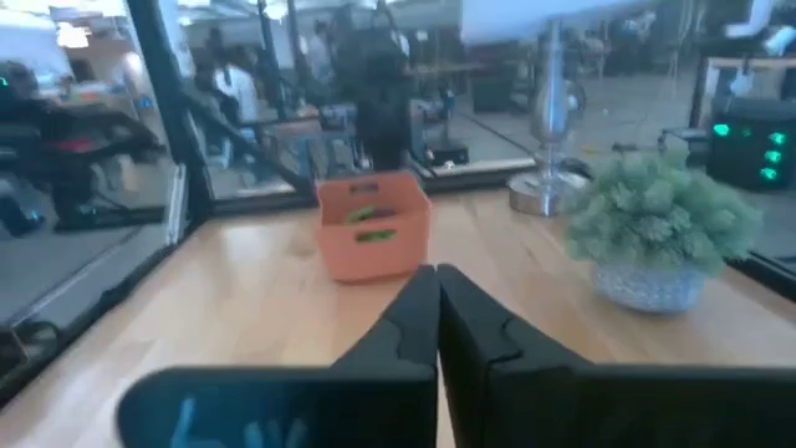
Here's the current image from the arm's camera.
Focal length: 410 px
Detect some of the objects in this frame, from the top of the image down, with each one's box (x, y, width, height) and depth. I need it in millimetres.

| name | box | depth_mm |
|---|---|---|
| black box green lights | [706, 116, 90, 74] | 3061 |
| green potted plant | [566, 151, 195, 161] | 324 |
| orange plastic bin | [317, 172, 113, 110] | 465 |
| green vegetable | [345, 205, 31, 19] | 617 |

